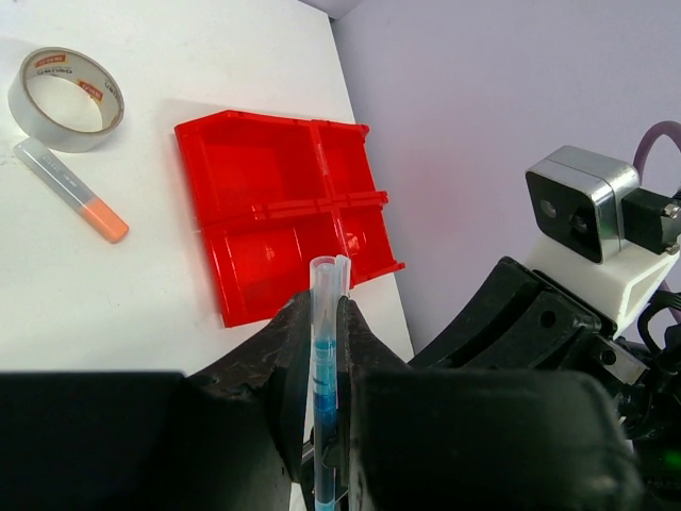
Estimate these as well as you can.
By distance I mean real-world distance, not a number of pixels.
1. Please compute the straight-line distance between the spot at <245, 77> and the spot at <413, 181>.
Approximately 35.6 centimetres
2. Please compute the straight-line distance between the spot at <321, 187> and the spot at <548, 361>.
Approximately 44.3 centimetres
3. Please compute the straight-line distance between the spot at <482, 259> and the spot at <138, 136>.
Approximately 57.1 centimetres
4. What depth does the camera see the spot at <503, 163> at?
Approximately 69.3 centimetres
